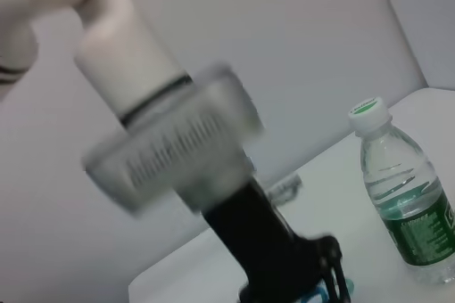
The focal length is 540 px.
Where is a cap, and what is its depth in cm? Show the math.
Location: (369, 115)
Edge pixels: (350, 124), (385, 107)
Span in pixels = sqrt((385 - 350)^2 + (124 - 107)^2) = 39 px
Actual span: about 3.0 cm
Depth = focal length * actual span / span in pixels = 540 * 3.0 / 39 = 41.5 cm
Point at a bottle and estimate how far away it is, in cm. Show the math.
Location: (407, 195)
Edge pixels: (361, 102), (451, 281)
Span in pixels = sqrt((451 - 361)^2 + (281 - 102)^2) = 200 px
Actual span: about 17.8 cm
Depth = focal length * actual span / span in pixels = 540 * 17.8 / 200 = 48.1 cm
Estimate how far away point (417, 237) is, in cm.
46.1
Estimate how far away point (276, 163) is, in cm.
89.8
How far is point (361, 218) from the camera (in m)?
0.659
